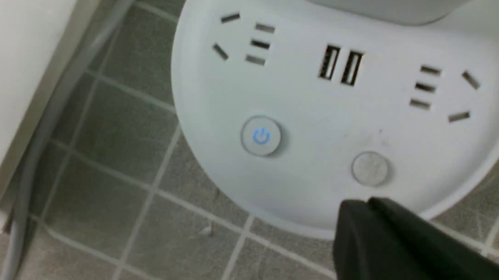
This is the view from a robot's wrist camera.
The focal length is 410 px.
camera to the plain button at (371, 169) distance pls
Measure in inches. It's about 6.2 in away.
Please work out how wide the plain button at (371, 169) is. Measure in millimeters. Somewhere near 14 mm.
